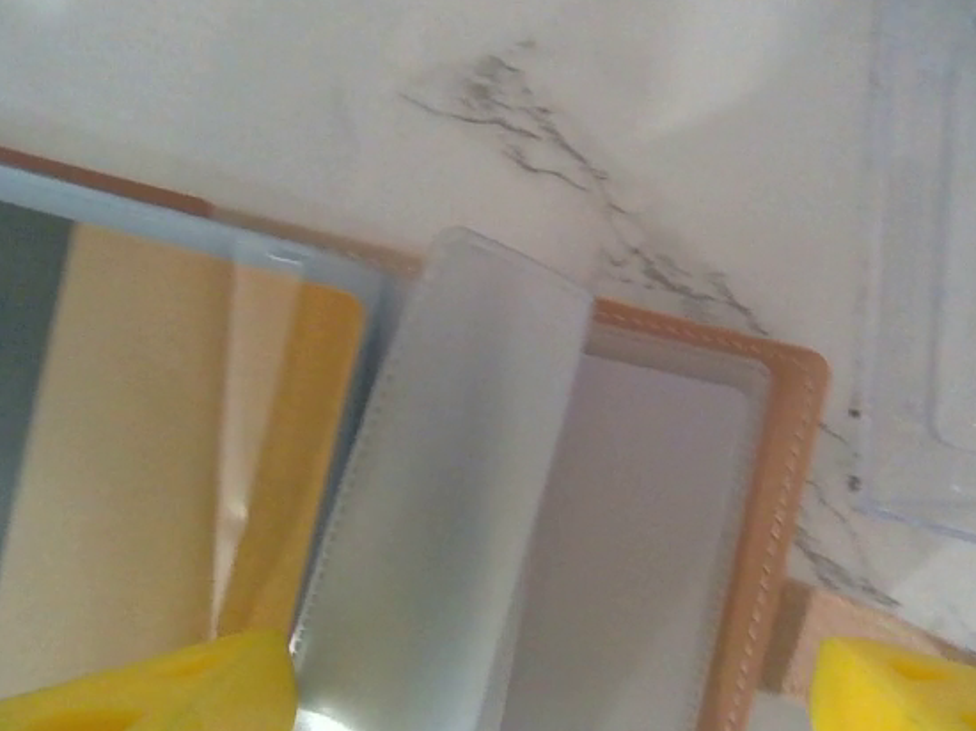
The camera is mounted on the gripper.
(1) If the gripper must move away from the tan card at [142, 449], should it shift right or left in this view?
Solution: right
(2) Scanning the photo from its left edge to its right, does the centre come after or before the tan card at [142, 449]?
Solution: after
